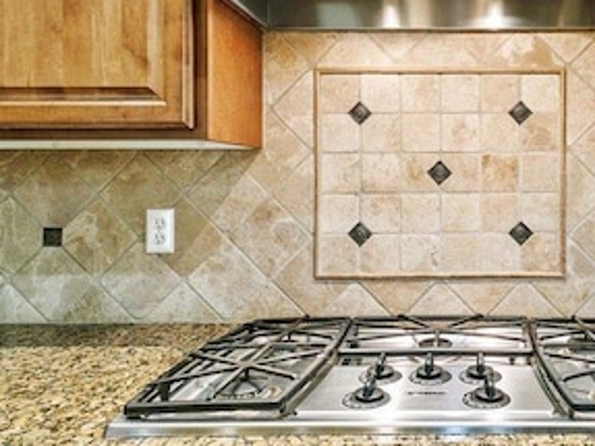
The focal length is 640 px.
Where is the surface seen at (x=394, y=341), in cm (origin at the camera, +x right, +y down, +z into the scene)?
(22, 26, 143)

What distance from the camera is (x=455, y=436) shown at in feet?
3.10

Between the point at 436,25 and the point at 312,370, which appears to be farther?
the point at 436,25

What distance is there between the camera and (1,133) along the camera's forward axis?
4.69 feet

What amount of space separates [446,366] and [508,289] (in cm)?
43

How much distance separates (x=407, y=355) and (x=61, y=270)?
0.97 meters

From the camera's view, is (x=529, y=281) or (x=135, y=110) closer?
(x=135, y=110)

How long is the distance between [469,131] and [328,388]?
751mm

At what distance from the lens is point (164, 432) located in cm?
105

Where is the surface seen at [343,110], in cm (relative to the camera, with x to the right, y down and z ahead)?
(12, -29, 163)

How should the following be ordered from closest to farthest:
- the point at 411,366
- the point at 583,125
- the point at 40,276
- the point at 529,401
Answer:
the point at 529,401, the point at 411,366, the point at 583,125, the point at 40,276

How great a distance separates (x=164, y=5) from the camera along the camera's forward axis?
1.29m

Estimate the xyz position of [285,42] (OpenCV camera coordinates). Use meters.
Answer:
(-0.02, -0.46, 1.64)

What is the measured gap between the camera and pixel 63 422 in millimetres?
1125

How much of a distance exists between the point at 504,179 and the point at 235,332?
75cm

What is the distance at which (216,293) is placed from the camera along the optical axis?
5.68 ft

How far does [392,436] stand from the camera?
0.97m

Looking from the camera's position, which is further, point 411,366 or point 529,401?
point 411,366

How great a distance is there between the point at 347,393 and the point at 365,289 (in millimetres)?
520

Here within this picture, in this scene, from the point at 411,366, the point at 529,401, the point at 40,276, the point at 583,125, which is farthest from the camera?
the point at 40,276

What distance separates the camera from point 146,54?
1310 mm

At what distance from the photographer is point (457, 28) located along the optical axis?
4.98ft

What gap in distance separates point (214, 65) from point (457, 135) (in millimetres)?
619
